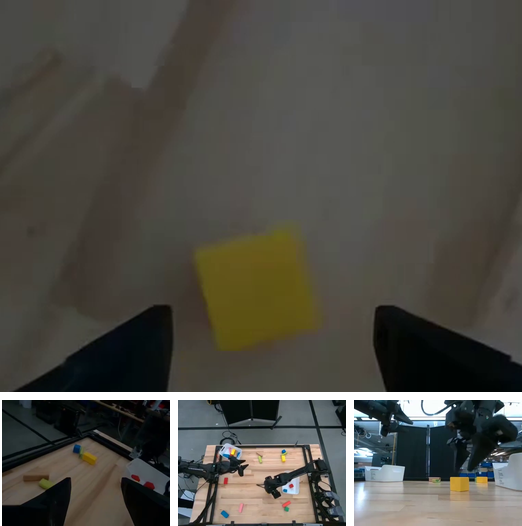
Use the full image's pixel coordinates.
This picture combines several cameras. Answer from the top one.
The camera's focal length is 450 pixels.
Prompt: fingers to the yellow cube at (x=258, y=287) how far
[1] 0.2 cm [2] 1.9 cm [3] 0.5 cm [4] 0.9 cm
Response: [2]

